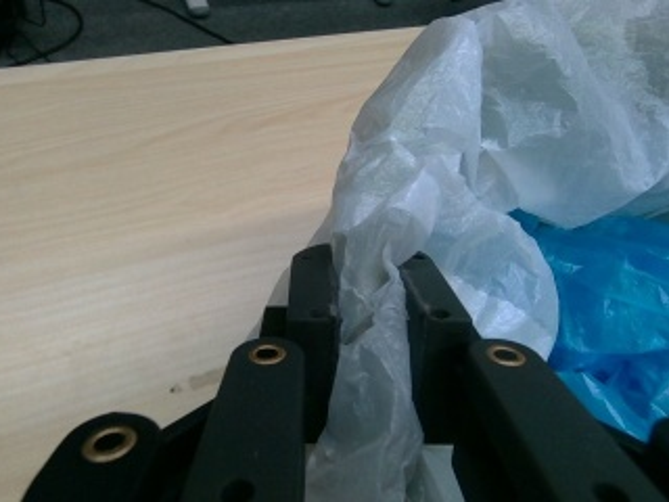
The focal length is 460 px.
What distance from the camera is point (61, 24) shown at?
1404mm

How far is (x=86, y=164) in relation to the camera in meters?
0.342

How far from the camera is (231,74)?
0.432 m

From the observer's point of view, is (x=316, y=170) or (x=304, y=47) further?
(x=304, y=47)

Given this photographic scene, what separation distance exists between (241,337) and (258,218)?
0.097 meters

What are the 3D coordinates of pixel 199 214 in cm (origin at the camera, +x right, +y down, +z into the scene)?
(-10.2, -2.8, 33.8)

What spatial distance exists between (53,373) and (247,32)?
1.525 m

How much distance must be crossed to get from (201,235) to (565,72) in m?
0.252

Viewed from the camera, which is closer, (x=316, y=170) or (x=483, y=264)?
(x=483, y=264)

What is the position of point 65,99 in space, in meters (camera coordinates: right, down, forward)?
(-0.228, -0.129, 0.374)

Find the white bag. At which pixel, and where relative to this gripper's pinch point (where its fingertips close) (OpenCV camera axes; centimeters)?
(458, 210), offset (2.6, -1.8, 0.4)

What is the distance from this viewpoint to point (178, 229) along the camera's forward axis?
12.89 inches

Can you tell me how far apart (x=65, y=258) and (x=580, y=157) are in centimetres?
30.3

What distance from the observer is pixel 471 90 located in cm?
12.3

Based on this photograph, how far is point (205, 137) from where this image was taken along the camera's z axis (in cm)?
38.1

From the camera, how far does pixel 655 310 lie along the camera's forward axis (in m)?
0.207

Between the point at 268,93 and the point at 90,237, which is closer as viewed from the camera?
the point at 90,237

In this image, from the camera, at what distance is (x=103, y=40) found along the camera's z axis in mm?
1398
